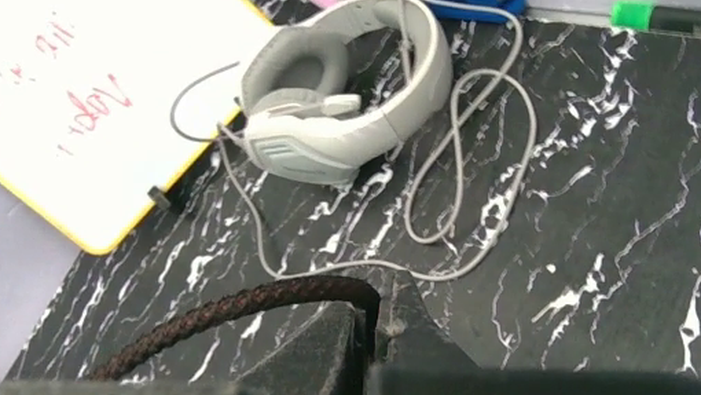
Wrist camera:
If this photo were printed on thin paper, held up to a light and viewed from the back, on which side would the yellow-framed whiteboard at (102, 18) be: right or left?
Right.

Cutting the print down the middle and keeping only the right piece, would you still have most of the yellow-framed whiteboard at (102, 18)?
No.

